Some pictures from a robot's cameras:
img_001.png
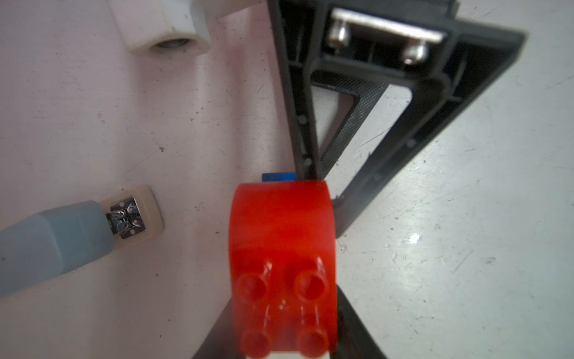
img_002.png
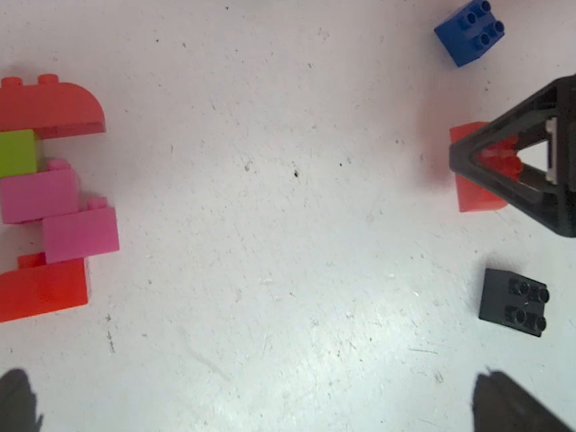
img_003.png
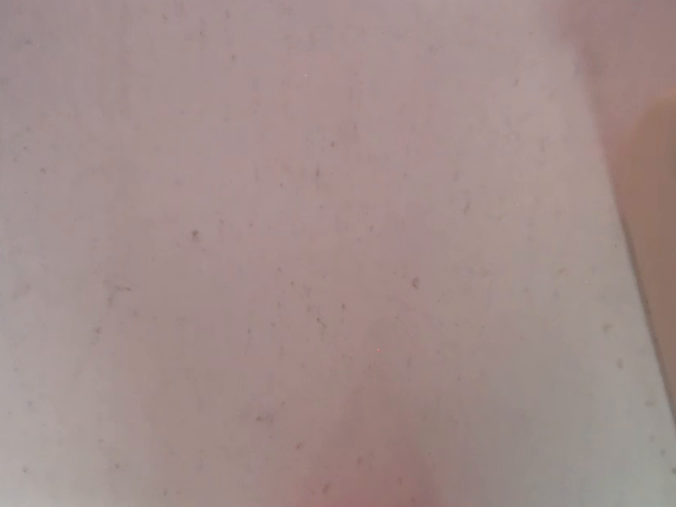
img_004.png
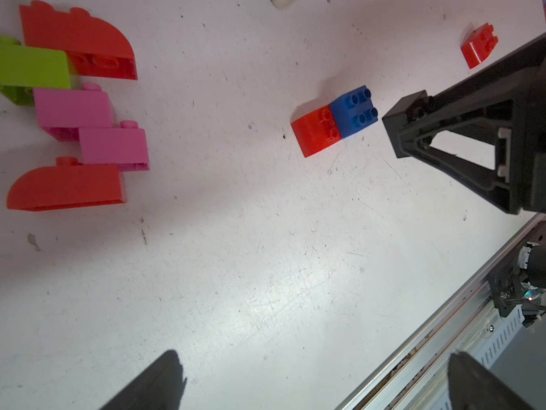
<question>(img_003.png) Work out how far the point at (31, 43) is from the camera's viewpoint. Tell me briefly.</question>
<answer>Its depth is about 10.1 cm.</answer>
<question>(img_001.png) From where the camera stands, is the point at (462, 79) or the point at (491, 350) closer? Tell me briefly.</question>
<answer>The point at (462, 79) is closest.</answer>
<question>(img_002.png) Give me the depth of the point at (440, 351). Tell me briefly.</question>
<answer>Close to 30.3 cm.</answer>
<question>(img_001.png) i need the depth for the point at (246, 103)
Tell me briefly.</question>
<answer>15.9 cm or so.</answer>
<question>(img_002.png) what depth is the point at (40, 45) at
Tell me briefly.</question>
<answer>21.7 cm or so.</answer>
